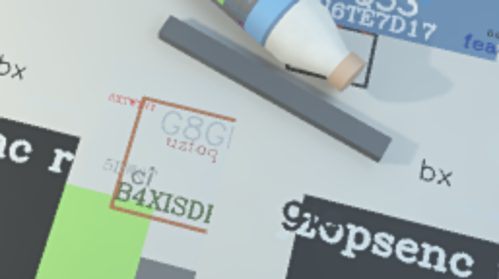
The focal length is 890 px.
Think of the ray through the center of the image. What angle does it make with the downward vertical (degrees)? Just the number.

18

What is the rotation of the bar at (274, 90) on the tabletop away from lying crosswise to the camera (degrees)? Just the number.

30

